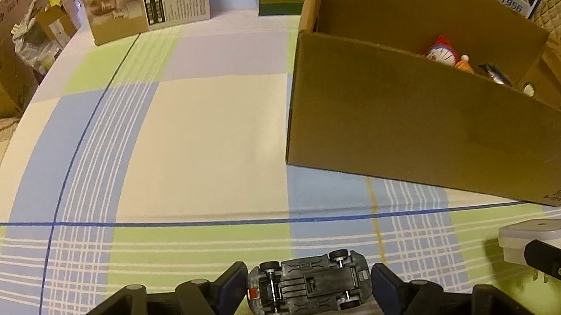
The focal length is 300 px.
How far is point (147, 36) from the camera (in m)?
0.327
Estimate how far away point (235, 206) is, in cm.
22.9
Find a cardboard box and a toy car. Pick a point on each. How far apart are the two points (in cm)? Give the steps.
Cardboard box: at (372, 107), depth ≈ 18.3 cm
Toy car: at (313, 285), depth ≈ 14.4 cm
Gap across the image ≈ 10.9 cm
Depth gap = 18.3 - 14.4 = 3.9 cm
Straight-line distance = √(gap across the image² + depth gap²) = √(10.9² + 3.9²) = 11.6 cm
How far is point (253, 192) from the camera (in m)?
0.237
